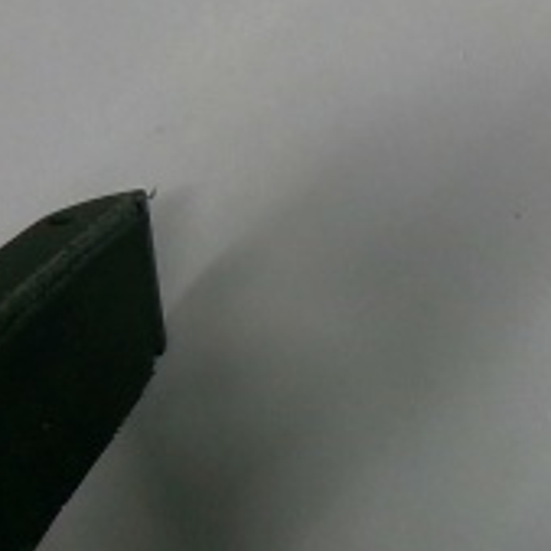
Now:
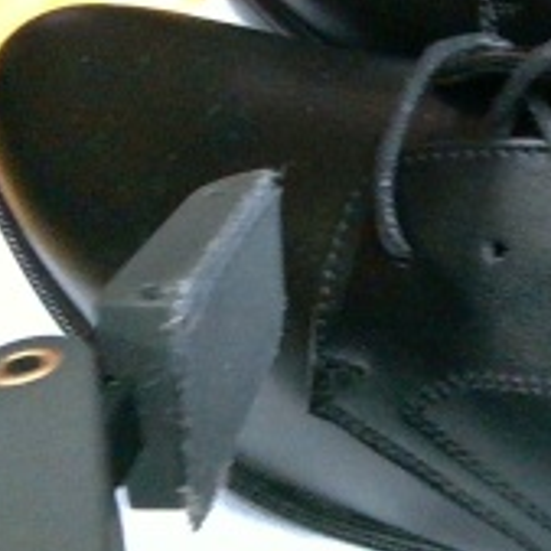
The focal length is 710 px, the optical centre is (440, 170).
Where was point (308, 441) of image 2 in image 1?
out of view
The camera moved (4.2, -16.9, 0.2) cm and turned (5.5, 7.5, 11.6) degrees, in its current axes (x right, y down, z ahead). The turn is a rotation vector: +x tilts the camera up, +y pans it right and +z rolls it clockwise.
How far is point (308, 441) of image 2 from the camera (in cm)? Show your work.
Match in image 1: out of view, so can't triangulate
Estimated depth ~ 11.8 cm
